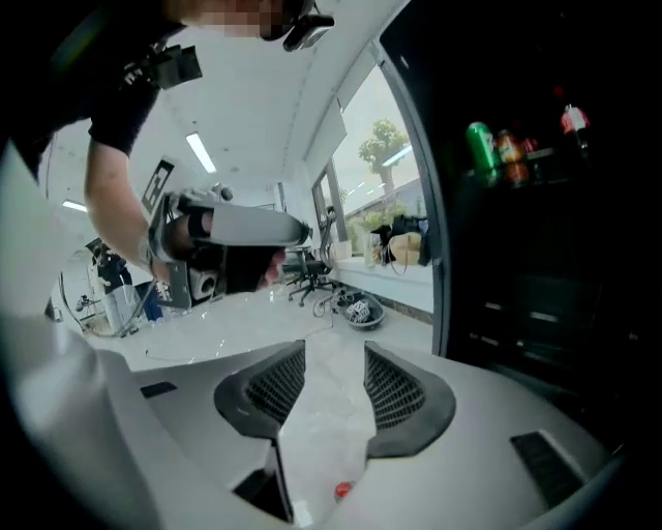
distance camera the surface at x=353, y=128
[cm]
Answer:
148.9 centimeters.
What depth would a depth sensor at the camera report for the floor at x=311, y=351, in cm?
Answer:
93.8 centimeters.
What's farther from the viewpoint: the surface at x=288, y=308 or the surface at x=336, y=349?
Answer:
The surface at x=288, y=308.
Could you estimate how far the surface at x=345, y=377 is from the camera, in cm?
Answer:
69.1 centimeters.
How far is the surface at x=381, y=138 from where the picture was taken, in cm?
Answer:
124.8 centimeters.
